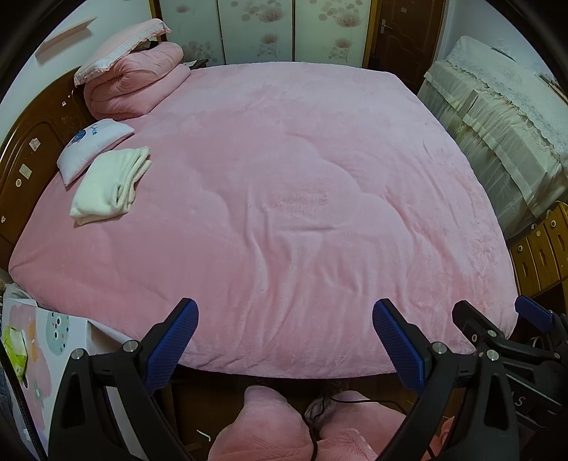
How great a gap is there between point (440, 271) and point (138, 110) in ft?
5.003

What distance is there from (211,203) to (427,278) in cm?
57.9

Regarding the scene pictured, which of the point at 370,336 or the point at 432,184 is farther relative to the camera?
the point at 432,184

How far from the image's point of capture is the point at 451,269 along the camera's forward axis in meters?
0.441

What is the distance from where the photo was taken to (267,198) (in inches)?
21.99

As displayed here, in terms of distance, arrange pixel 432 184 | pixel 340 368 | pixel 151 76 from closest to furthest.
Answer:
1. pixel 340 368
2. pixel 432 184
3. pixel 151 76

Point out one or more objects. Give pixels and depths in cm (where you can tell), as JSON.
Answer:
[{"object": "cloth-covered cabinet", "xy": [497, 106]}, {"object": "pink bed cover", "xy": [284, 184], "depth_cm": 57.9}, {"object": "folded pink quilt", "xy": [136, 80], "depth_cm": 75.8}, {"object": "headboard", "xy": [32, 141]}, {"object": "pink pillow", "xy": [117, 46]}, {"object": "folded white garment", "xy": [108, 186], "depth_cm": 55.9}]

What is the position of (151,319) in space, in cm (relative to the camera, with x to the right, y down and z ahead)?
(-29.8, 17.7, 41.2)

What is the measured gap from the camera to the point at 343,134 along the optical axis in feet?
2.295

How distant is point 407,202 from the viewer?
54.6 cm

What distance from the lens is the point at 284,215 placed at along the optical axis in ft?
1.745

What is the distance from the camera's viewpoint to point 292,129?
2.334ft

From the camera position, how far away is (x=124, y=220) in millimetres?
546

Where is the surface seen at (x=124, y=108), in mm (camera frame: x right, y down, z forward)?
(-904, -760, 832)

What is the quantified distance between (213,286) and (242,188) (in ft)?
0.906

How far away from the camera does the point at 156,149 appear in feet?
2.301

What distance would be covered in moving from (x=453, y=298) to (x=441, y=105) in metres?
1.763
